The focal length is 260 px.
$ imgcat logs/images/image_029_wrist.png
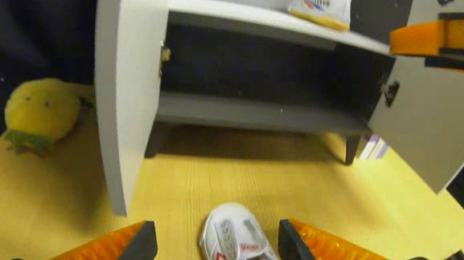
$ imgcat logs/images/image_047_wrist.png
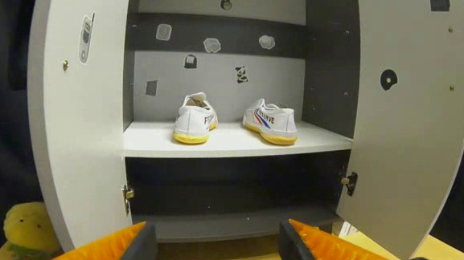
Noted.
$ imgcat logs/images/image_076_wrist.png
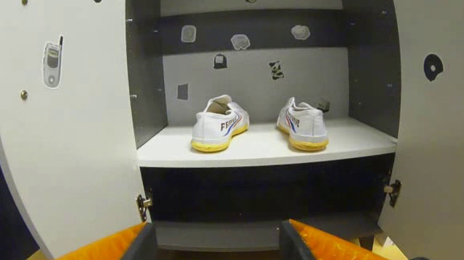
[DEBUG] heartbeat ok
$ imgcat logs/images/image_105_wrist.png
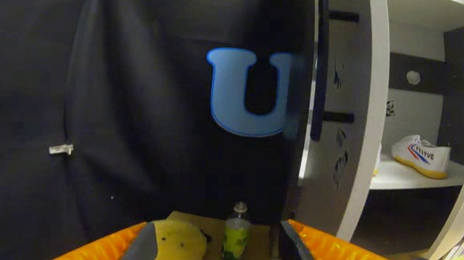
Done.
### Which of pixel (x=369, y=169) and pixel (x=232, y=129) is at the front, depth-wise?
Looks like pixel (x=369, y=169).

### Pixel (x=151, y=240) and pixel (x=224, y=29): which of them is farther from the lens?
Pixel (x=224, y=29) is farther.

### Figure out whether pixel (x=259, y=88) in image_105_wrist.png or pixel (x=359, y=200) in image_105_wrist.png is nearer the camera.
pixel (x=359, y=200) in image_105_wrist.png

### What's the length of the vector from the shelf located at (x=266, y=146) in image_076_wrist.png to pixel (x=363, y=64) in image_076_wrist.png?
Best guess: 31.9 cm.

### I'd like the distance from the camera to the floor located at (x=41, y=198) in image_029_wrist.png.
32.2 cm from the camera.

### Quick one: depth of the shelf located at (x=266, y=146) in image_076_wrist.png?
The depth is 46.3 cm.

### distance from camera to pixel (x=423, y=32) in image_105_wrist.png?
I'd estimate 58.5 cm.

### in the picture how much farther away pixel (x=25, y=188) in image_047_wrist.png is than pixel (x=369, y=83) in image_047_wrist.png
The gap is 23.8 cm.

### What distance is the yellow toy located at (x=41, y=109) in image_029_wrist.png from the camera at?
39.8 cm, roughly.

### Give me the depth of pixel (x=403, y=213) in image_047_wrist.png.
I'd say 35.3 cm.

